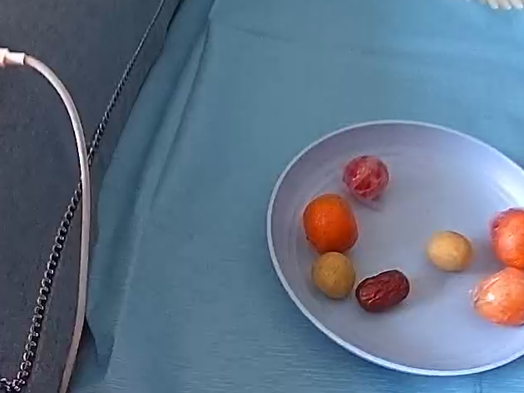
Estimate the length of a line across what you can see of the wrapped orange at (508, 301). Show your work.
True size: about 3.4 cm
Endpoints: (508, 268), (508, 326)
Size in the image = 326 - 268 = 58 px
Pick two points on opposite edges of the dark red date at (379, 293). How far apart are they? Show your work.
True size: about 3.3 cm
Endpoints: (356, 302), (410, 282)
Size in the image = sqrt((410 - 356)^2 + (302 - 282)^2) = 58 px
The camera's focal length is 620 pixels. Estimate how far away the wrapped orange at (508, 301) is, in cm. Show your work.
Depth = focal length * true size / size in the image = 620 * 3.4 / 58 = 36.3 cm
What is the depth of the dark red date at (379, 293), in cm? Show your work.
Depth = focal length * true size / size in the image = 620 * 3.3 / 58 = 35.3 cm
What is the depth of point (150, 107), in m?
0.448
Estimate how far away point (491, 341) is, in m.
0.353
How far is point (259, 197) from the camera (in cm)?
40.0
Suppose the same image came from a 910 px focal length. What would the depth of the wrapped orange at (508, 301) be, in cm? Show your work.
Depth = focal length * true size / size in the image = 910 * 3.4 / 58 = 53.3 cm
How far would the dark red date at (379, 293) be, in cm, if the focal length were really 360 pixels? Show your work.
Depth = focal length * true size / size in the image = 360 * 3.3 / 58 = 20.5 cm
